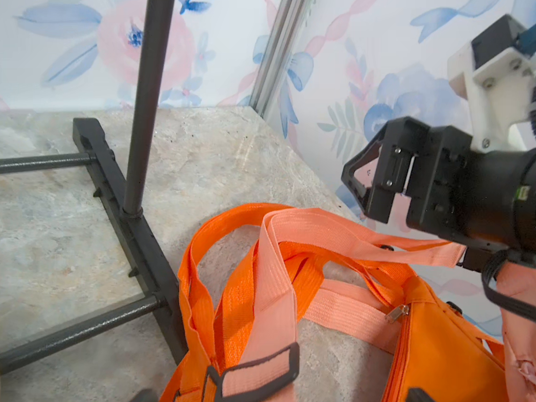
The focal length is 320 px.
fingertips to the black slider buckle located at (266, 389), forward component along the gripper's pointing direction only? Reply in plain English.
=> 0.045 metres ahead.
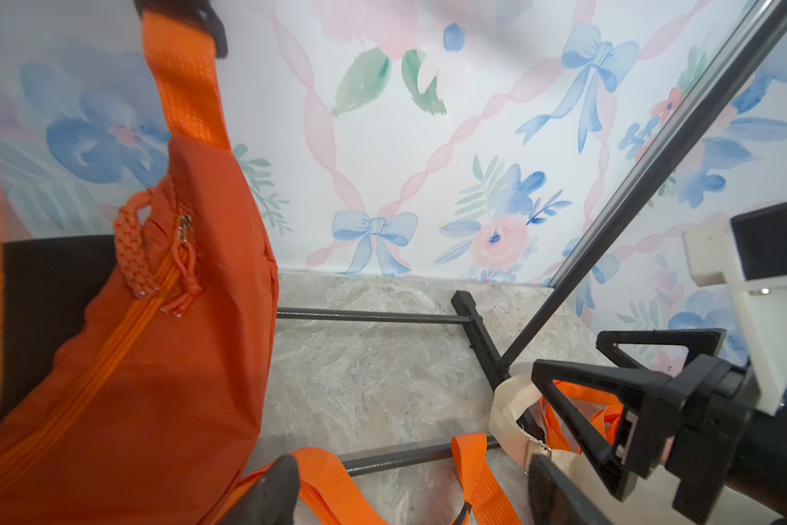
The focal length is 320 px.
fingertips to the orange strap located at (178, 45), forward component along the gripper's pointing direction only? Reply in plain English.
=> 0.135 metres ahead.
